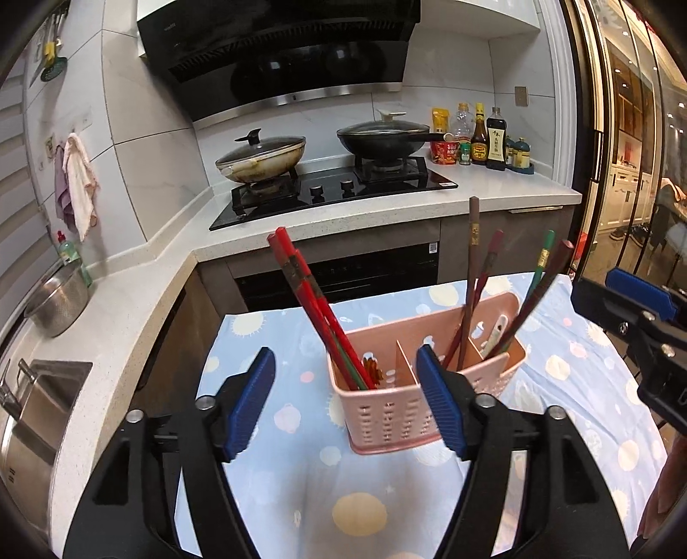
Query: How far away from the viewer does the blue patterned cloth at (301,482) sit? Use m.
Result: approx. 0.223 m
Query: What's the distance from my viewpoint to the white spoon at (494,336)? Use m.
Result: approx. 0.246 m
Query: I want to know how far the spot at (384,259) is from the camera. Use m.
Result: approx. 0.728 m
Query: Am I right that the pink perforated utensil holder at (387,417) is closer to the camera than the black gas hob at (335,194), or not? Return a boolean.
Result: true
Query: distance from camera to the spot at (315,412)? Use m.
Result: approx. 0.297 m
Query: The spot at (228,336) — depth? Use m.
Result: approx. 0.418 m
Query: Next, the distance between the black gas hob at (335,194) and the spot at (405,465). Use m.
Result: approx. 0.712 m
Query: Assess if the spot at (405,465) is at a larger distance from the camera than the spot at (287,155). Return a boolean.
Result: false
